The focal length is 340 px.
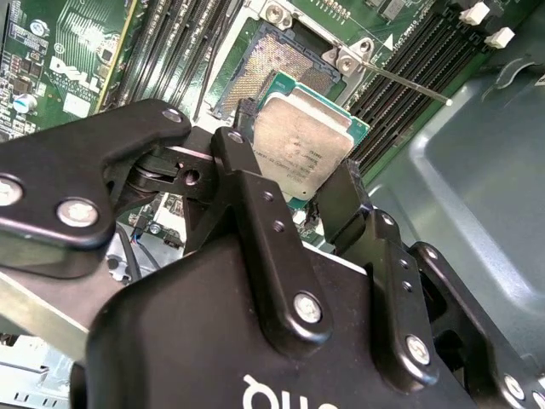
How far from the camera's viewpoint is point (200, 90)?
7.61 inches

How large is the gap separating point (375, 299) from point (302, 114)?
82 mm

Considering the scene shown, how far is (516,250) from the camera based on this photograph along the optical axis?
138 millimetres

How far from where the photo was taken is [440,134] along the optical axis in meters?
0.207

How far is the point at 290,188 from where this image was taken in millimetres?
163

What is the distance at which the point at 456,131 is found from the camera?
0.197 m

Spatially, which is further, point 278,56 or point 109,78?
point 278,56

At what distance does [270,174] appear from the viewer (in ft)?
0.515

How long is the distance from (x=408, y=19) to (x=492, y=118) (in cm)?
6.9

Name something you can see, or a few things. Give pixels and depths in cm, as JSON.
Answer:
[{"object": "cpu", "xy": [302, 145], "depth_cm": 14.8}, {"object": "bare socket", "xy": [281, 64], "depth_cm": 18.4}]

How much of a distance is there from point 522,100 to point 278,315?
17.7 centimetres

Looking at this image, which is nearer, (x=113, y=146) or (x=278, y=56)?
(x=113, y=146)

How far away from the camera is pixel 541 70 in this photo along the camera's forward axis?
0.531 ft

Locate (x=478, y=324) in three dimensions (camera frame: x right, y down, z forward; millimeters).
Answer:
(61, 36, 99)

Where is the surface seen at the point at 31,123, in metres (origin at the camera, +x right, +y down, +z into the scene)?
(-0.146, -0.048, 0.204)

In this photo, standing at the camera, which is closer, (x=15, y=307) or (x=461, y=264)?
(x=15, y=307)

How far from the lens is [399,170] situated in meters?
0.218

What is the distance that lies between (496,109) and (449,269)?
11.0 centimetres
